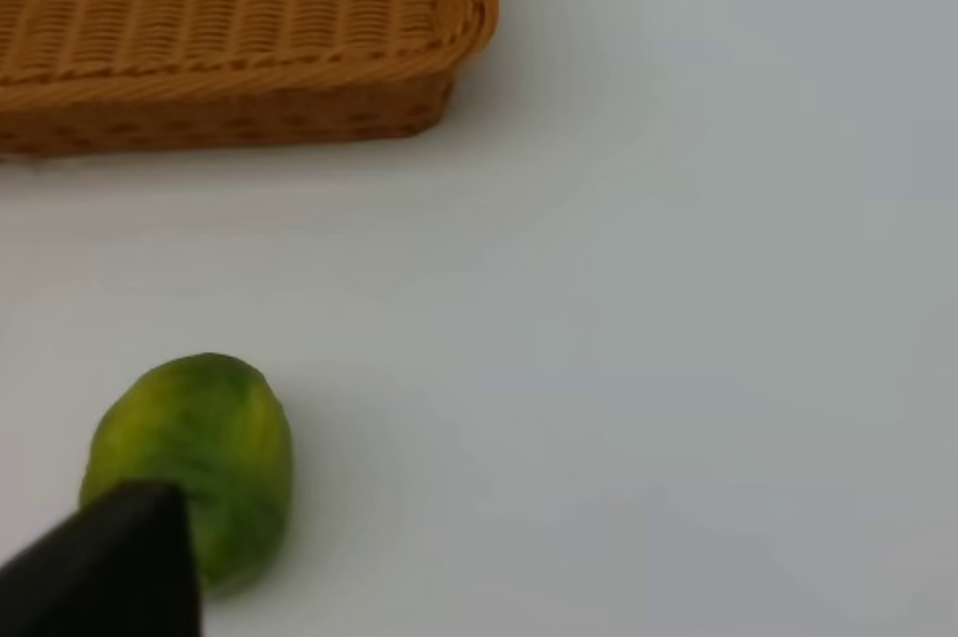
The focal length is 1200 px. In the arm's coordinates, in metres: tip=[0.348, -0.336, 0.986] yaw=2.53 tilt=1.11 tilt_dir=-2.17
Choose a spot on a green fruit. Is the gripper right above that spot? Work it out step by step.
Green fruit: at (199, 423)
Spot straight below the gripper: below the picture
Gap right in the picture ≈ -0.133 m
Gap up in the picture ≈ 0.145 m
Picture right, in the arm's axes = (cos(yaw), sin(yaw)) = (cos(2.53), sin(2.53)) = (-0.819, 0.574)
Picture up, in the arm's axes = (-sin(yaw), cos(yaw)) = (-0.574, -0.819)
Move = gap right × picture right + gap up × picture up = -0.133 × (-0.819, 0.574) + 0.145 × (-0.574, -0.819) = (0.026, -0.195) m
Goal = tip + move = (0.348, -0.336) + (0.026, -0.195) = (0.374, -0.531) m
Distance to move = √(0.026² + (-0.195)²) = 0.197 m
Lined up (within 0.02 m)? 0.197 ≥ 0.02, so no
